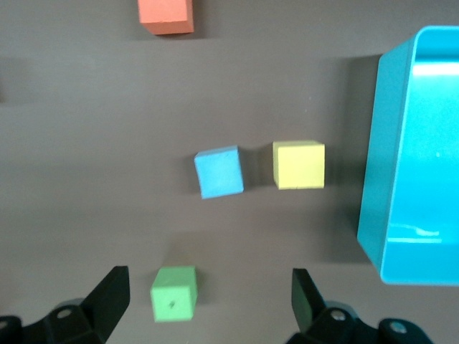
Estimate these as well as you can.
Question: Give the along-axis distance from the fingertip plane to the table block at x=219, y=170. Reply in plain English.
Answer: The table block at x=219, y=170 is 0.232 m ahead.

